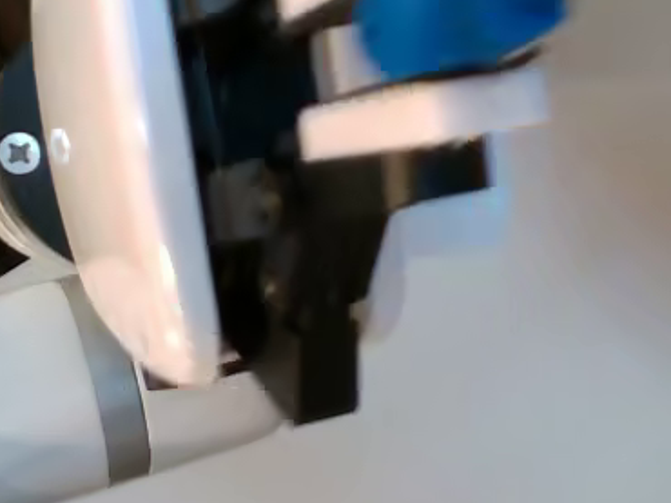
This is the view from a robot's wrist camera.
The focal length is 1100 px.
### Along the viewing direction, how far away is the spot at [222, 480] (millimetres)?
roughly 1725 mm

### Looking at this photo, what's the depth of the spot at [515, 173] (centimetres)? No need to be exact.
roughly 195 cm

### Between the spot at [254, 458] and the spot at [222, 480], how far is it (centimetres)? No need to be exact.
roughly 6 cm

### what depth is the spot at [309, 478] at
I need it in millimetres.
roughly 1745 mm

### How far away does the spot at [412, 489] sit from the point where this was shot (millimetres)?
roughly 1757 mm

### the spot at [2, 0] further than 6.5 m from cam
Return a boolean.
false

